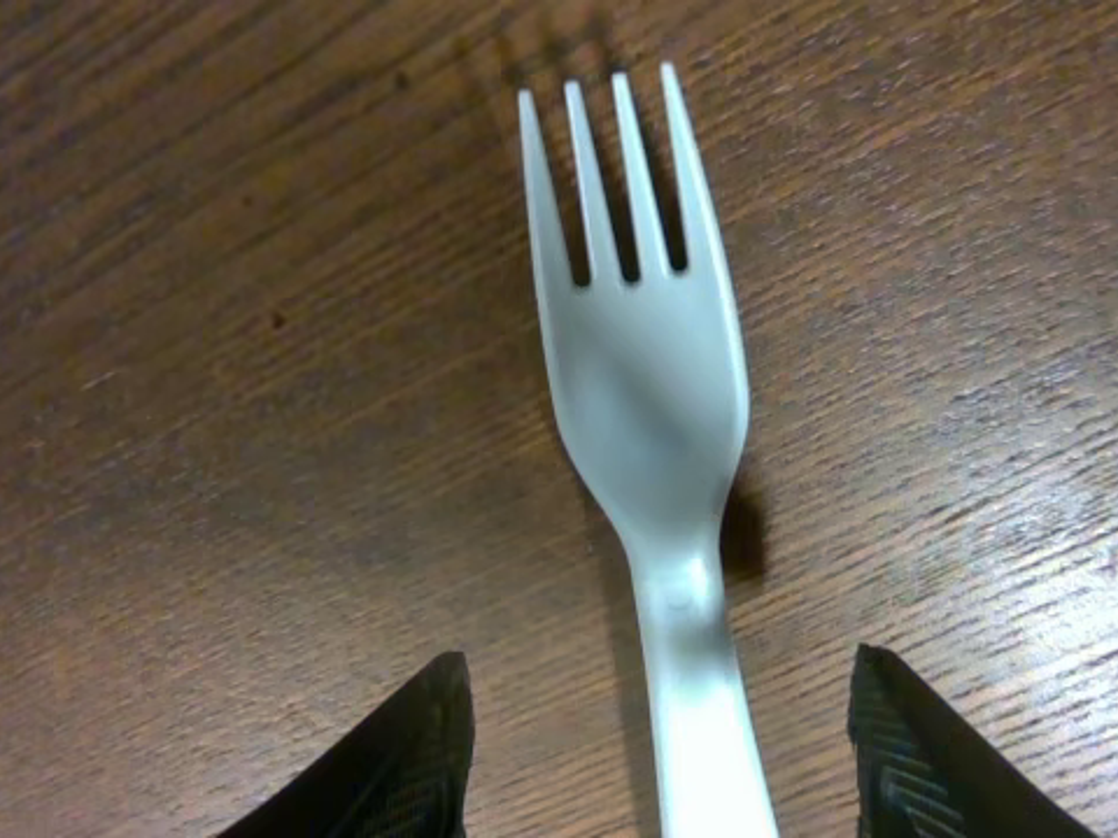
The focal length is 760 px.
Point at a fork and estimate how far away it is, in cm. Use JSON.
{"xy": [641, 341], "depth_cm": 10.0}
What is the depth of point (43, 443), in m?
0.11
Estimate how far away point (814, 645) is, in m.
0.12
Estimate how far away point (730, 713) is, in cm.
11.2
